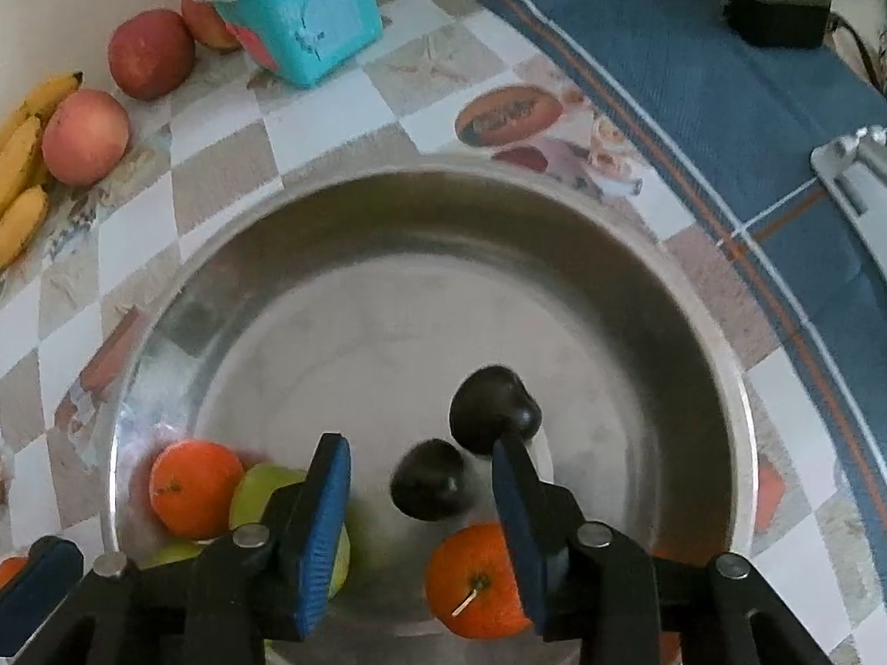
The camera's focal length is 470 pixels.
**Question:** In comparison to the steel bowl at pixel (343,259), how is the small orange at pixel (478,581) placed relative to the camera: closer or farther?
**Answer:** Closer.

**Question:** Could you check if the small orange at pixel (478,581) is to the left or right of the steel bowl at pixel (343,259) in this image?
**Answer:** Right.

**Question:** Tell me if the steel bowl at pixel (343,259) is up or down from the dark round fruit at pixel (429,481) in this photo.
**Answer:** Up.

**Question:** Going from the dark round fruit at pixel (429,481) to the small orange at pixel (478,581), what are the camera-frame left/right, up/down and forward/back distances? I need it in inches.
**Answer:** 0.5 in to the right, 1.0 in down and 0.7 in back.

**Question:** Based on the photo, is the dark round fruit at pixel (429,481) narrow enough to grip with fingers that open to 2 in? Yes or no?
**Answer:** Yes.

